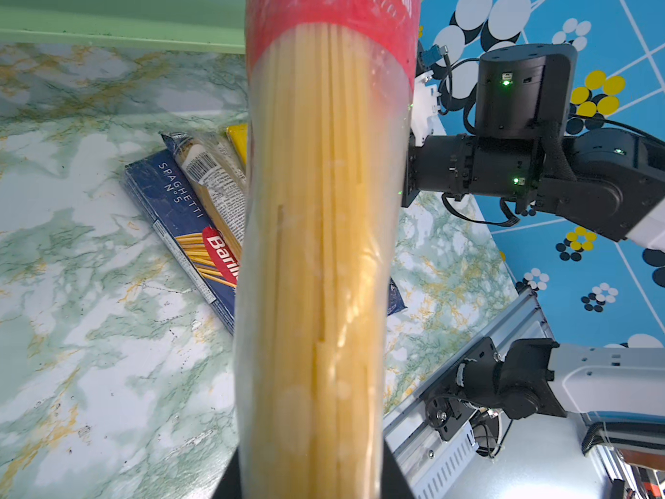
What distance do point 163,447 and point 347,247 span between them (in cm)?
33.9

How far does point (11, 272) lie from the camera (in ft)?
0.885

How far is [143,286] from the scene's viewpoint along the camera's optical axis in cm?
32.7

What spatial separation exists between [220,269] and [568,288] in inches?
28.31

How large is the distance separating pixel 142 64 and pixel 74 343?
31.4cm

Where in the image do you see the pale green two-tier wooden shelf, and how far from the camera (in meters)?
[26,20], 0.214 meters

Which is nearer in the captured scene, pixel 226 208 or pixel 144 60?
pixel 226 208

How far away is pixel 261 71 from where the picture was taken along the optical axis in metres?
0.077

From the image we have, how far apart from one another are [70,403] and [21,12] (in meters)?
0.291

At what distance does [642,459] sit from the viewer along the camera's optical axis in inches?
30.12

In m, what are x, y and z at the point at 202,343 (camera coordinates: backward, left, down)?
(-0.347, 0.142, 0.094)

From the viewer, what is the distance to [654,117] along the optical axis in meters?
0.553

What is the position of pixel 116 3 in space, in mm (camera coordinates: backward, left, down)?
(-255, 184, -195)

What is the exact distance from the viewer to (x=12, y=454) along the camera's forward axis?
247mm

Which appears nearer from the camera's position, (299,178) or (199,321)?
(299,178)

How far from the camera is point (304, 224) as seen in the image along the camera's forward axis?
6.5 centimetres

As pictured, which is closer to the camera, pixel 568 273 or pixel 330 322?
pixel 330 322

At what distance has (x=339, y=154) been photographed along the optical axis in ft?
0.224
